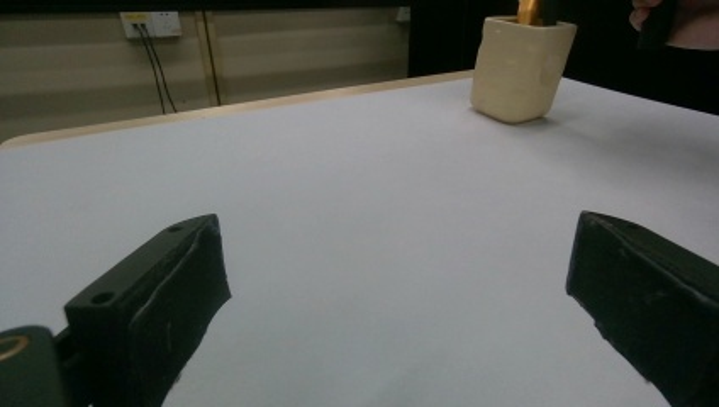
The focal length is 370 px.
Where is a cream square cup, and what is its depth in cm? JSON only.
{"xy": [523, 55], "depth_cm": 39.5}
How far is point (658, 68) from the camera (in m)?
0.771
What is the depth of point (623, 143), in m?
0.409
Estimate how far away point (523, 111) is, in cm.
42.9
